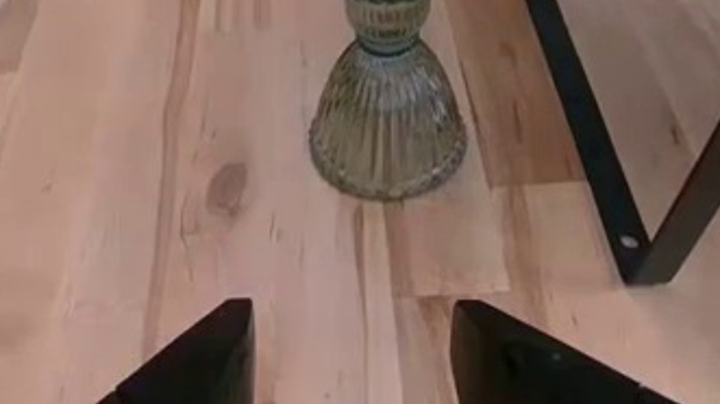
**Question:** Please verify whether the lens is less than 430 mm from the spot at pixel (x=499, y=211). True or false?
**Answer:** true

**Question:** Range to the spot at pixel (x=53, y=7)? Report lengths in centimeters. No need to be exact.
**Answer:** The spot at pixel (x=53, y=7) sits about 39 cm away.

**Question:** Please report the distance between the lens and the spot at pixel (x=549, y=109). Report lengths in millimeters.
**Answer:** Somewhere near 328 mm.

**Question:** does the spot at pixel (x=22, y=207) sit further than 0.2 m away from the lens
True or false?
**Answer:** true

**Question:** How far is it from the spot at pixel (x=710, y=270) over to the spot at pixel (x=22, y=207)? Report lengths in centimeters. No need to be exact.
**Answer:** The distance is about 28 cm.

